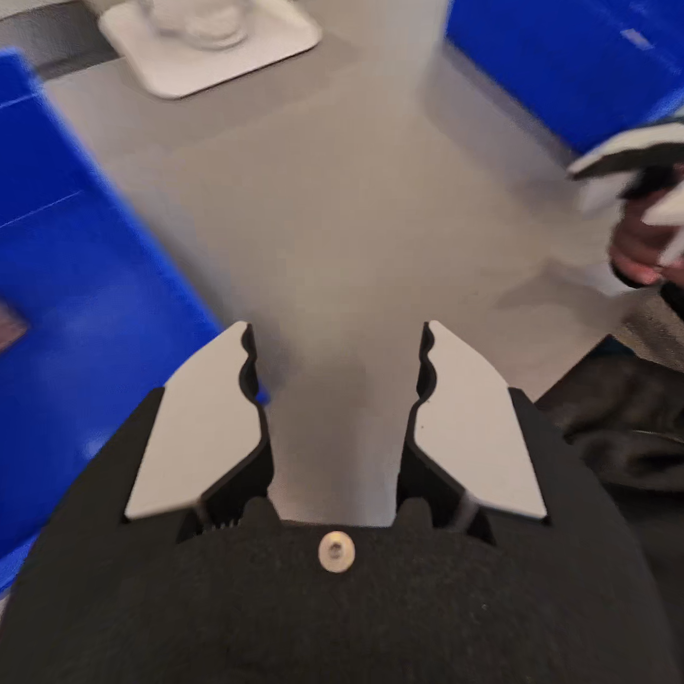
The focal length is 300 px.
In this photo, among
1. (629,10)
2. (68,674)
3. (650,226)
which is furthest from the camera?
(629,10)

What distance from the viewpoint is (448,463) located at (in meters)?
0.067

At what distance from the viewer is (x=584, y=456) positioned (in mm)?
303

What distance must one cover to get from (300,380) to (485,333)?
0.185 m

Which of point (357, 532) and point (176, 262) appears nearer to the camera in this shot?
point (357, 532)

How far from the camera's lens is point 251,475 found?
0.068 meters

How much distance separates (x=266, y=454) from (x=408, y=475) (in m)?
0.035

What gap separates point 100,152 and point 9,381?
0.239 metres

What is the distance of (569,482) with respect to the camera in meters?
0.063

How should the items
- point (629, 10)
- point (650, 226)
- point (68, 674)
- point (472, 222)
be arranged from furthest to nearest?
point (629, 10) → point (472, 222) → point (650, 226) → point (68, 674)

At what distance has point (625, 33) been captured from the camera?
0.923ft

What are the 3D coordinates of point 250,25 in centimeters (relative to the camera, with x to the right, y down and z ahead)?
(-11.7, -40.2, 38.5)

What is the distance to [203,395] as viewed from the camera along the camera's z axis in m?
0.085

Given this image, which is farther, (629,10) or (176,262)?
(629,10)

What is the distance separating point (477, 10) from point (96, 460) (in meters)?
0.563

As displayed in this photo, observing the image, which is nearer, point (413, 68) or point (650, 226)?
point (650, 226)

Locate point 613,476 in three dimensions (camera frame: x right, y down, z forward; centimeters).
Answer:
(25.7, 12.9, 28.4)

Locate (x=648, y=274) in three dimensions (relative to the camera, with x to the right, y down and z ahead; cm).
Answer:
(26.8, -5.8, 26.4)

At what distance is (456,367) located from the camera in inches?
3.79

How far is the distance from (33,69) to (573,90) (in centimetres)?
59.9

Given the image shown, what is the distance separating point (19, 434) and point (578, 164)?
45.4 centimetres

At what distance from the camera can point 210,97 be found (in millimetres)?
347

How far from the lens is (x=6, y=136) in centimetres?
23.0
